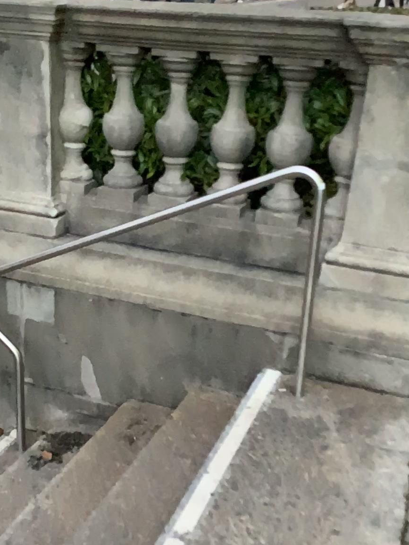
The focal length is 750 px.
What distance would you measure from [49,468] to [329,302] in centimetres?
135

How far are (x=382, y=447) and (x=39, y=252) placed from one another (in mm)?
1693

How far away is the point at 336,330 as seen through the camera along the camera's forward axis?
3136 mm

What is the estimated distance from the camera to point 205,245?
3404mm

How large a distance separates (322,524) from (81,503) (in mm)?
886

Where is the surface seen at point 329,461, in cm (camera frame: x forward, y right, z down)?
(258, 42, 64)

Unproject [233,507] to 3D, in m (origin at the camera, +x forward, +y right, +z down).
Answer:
(2.32, 0.09, 0.73)

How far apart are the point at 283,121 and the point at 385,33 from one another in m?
0.56

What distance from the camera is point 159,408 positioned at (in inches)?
135

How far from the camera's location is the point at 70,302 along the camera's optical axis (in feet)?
11.5

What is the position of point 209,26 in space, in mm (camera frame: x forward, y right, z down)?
(3095, 18, -1017)

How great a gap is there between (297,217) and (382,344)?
662mm

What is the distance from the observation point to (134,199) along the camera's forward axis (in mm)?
3506

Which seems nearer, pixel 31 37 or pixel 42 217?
pixel 31 37

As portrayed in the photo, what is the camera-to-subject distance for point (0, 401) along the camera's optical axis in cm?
380

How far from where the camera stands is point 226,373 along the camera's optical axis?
3.34 metres

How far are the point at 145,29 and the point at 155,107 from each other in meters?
0.39

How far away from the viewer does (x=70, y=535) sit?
246 cm

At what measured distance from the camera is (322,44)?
2.98 meters
